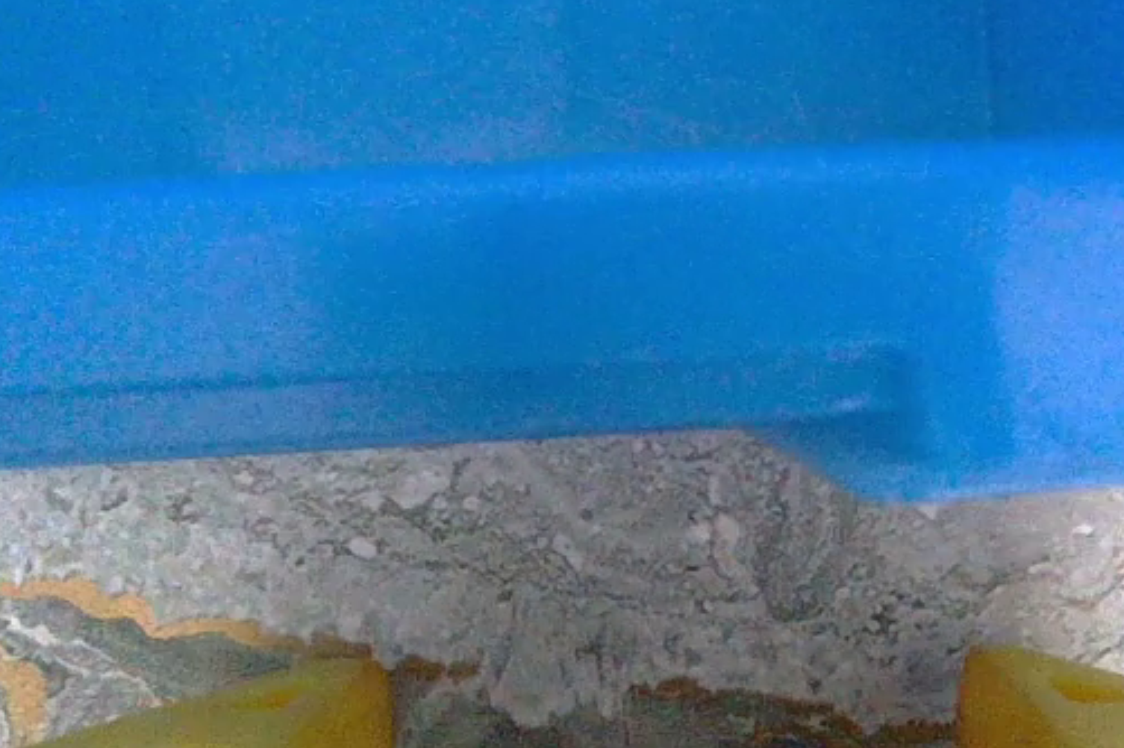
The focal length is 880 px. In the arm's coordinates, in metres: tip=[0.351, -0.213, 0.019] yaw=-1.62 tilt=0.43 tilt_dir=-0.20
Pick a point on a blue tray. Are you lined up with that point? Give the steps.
Blue tray: pixel (764, 193)
Going straight down, the gripper lands at: (668, 690)
Error right in the picture ≈ 0.000 m
Error up in the picture ≈ 0.043 m
Picture right, in the arm's axes = (cos(yaw), sin(yaw)) = (cos(-1.62), sin(-1.62)) = (-0.049, -0.999)
Picture up, in the arm's axes = (-sin(yaw), cos(yaw)) = (0.999, -0.049)
Move = error right × picture right + error up × picture up = 0.000 × (-0.049, -0.999) + 0.043 × (0.999, -0.049) = (0.043, -0.002) m
New position = tip + move = (0.351, -0.213) + (0.043, -0.002) = (0.394, -0.215) m
Length of the move = √(0.043² + (-0.002)²) = 0.043 m
Lined up (within 0.02 m)? 0.043 ≥ 0.02, so no
